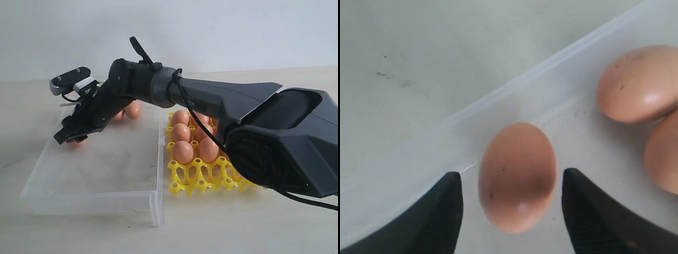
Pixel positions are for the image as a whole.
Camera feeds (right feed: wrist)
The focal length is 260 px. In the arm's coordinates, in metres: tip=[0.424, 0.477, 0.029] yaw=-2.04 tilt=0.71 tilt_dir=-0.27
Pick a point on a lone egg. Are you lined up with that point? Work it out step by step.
Lone egg: at (516, 177)
Where the gripper would land if it went straight down: (511, 189)
Error right in the picture: about 0.003 m
Error up in the picture: about 0.006 m
Picture right, in the arm's axes = (cos(yaw), sin(yaw)) = (cos(-2.04), sin(-2.04)) = (-0.452, -0.892)
Picture up, in the arm's axes = (-sin(yaw), cos(yaw)) = (0.892, -0.452)
Move = error right * picture right + error up * picture up = 0.003 * (-0.452, -0.892) + 0.006 * (0.892, -0.452) = (0.004, -0.005) m
Target = tip + move = (0.424, 0.477) + (0.004, -0.005) = (0.428, 0.472) m
Length of the move = sqrt(0.004^2 + (-0.005)^2) = 0.006 m
Lined up (within 0.02 m)? 0.006 < 0.02, so yes
